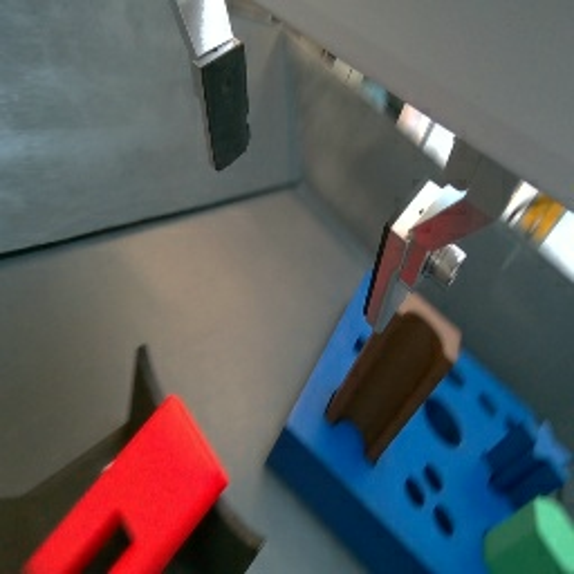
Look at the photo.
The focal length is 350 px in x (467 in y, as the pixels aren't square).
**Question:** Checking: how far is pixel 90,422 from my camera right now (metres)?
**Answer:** 0.263 m

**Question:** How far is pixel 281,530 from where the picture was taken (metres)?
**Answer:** 0.273 m

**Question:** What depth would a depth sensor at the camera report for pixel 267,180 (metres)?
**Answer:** 0.562 m

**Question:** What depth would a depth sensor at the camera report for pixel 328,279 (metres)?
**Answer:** 0.492 m

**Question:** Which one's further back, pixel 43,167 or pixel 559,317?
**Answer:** pixel 559,317

